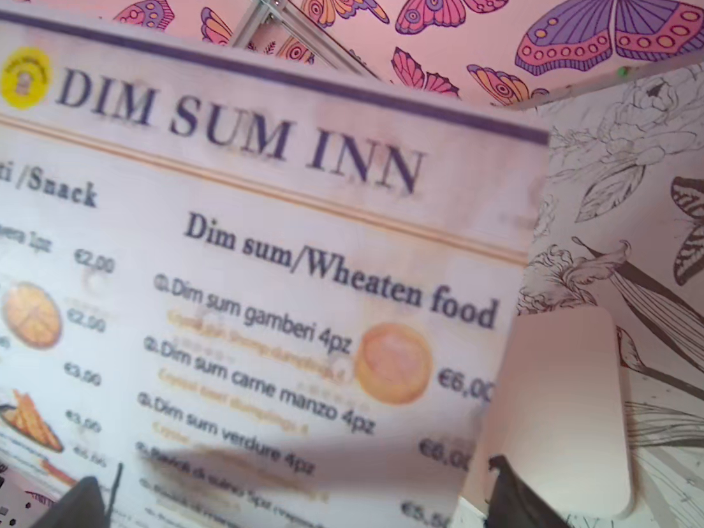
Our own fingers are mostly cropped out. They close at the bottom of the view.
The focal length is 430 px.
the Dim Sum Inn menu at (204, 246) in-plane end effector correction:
1.8 centimetres to the left, then 5.3 centimetres up
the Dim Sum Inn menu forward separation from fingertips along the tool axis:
1.2 centimetres
